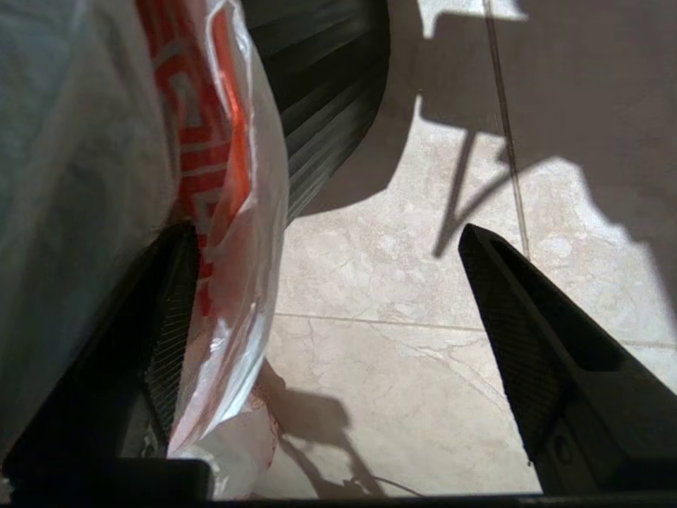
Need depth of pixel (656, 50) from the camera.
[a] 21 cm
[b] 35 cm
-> [a] 21 cm
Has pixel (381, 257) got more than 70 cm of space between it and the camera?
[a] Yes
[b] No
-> [b] No
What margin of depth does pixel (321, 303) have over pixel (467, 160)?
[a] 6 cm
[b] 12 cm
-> [b] 12 cm
